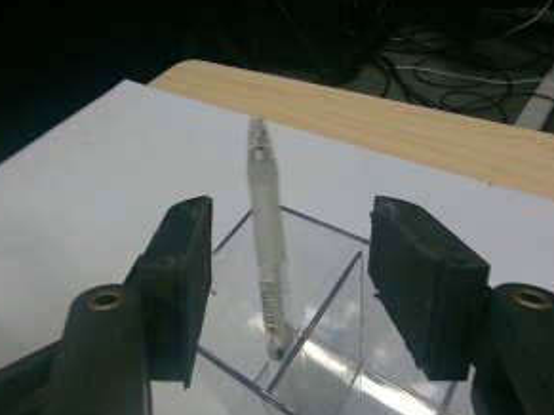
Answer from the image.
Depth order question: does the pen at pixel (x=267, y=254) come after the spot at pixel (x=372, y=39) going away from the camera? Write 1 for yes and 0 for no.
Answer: 0
